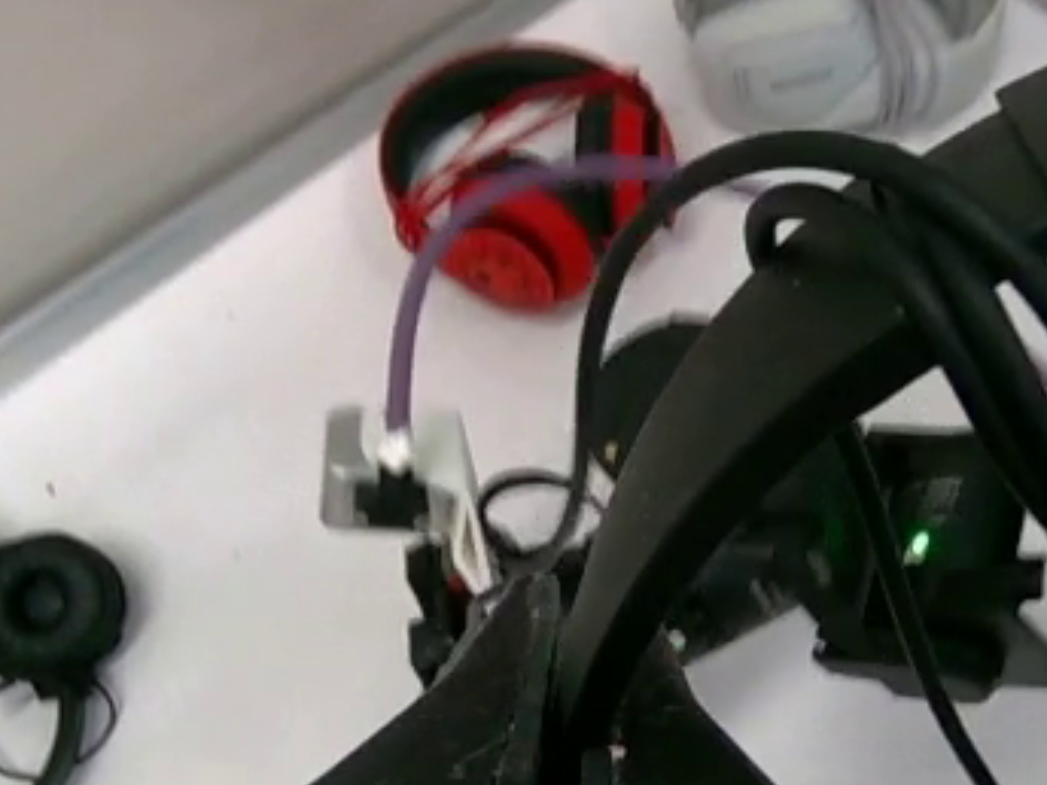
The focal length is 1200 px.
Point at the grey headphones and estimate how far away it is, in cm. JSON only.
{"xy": [829, 13], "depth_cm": 67.6}
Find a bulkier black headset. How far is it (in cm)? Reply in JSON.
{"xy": [31, 610], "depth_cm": 57.2}
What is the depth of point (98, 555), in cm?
58.3
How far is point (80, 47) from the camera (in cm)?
60.7
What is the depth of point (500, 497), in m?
0.640
